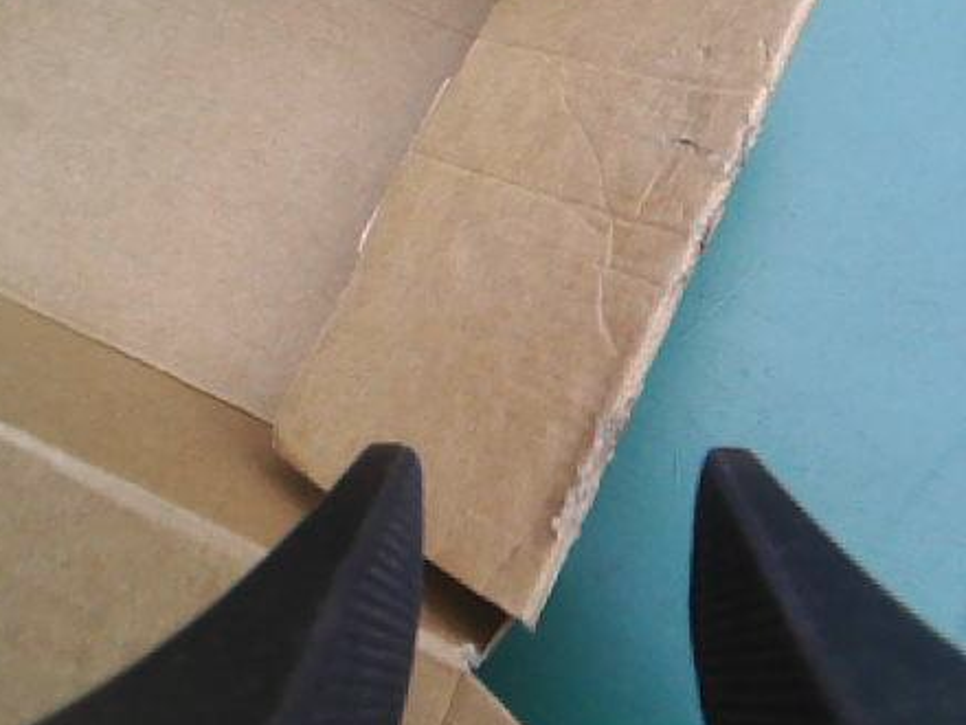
TCP approach distance the box at column 323, row 124 ... 253 mm
L/R of the box at column 323, row 124 w.r.t. gripper ... left
